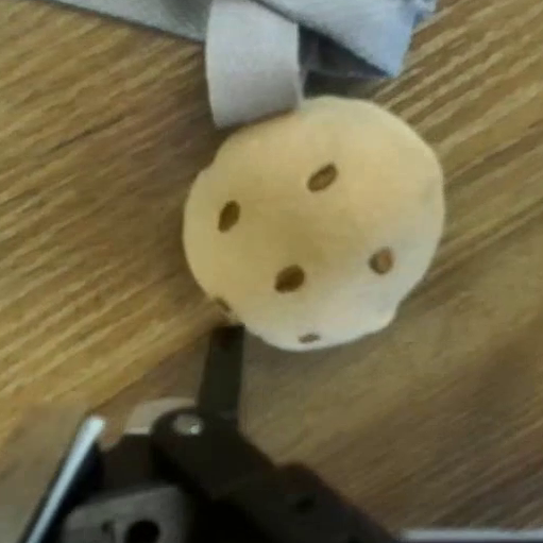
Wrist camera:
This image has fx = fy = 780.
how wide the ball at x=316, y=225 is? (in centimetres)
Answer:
4.8 cm
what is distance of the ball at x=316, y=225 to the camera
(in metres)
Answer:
0.144 m
